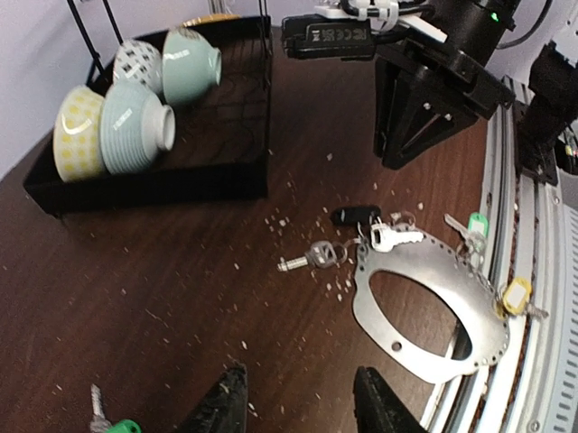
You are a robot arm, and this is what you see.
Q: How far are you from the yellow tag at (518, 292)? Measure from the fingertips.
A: approx. 25.0 centimeters
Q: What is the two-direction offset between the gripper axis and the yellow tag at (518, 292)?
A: right: 20.7 centimeters; down: 6.9 centimeters
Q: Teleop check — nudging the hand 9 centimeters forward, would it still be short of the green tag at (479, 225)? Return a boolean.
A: true
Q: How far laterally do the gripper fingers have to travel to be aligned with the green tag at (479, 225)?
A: right: 18.8 centimeters
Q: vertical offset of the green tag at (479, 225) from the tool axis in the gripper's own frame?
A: down: 3.2 centimeters
